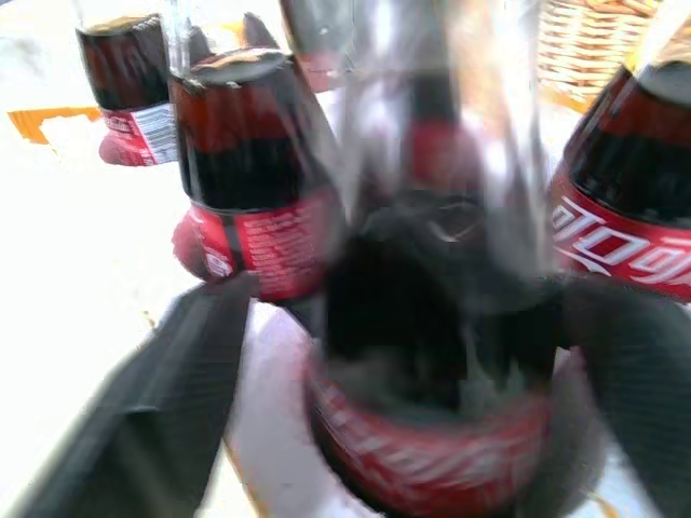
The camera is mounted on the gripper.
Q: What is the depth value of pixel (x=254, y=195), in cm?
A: 12.0 centimetres.
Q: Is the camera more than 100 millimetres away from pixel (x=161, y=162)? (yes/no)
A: Yes.
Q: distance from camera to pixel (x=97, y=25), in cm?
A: 16.3 centimetres.
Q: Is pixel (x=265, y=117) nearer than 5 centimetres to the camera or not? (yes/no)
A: No.
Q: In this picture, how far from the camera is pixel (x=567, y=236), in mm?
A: 120 millimetres.
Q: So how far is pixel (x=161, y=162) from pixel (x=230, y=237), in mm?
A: 77 millimetres.
